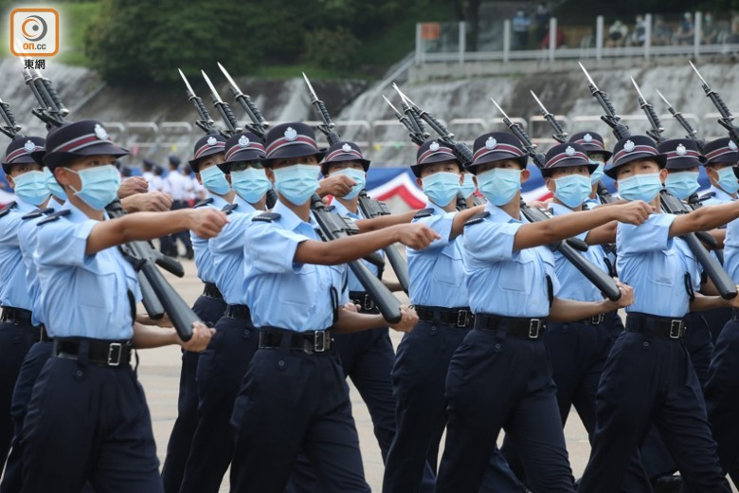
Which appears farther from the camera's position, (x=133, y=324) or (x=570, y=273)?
(x=570, y=273)

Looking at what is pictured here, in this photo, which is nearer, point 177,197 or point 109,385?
point 109,385

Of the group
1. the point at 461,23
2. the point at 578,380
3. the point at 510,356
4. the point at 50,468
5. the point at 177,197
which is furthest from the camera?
the point at 461,23

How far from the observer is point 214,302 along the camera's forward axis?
1639 centimetres

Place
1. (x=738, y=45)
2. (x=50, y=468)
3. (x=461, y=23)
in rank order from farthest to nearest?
1. (x=461, y=23)
2. (x=738, y=45)
3. (x=50, y=468)

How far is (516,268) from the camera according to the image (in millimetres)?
12836

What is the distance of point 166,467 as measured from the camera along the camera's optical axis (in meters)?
15.3

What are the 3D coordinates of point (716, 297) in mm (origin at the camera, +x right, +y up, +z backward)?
(1961, -286, -14099)

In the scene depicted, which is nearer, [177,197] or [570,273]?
[570,273]

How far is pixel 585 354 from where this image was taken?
51.5 feet

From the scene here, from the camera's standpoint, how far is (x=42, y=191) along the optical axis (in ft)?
51.2

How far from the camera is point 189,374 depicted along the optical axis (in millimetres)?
15585

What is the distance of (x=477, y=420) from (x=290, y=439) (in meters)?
1.40

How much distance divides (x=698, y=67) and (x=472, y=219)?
52.2 metres

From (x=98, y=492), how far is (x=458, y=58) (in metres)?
65.3

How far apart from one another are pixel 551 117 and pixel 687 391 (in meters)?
6.85

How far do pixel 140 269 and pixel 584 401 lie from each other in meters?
5.24

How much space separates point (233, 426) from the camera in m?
12.0

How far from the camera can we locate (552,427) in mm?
12555

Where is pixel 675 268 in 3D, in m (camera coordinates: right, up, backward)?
(1.69, -0.12, -13.79)

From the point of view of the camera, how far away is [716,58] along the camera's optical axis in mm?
63898

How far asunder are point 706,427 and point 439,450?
447 centimetres

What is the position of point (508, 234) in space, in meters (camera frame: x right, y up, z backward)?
(0.69, 0.06, -12.50)
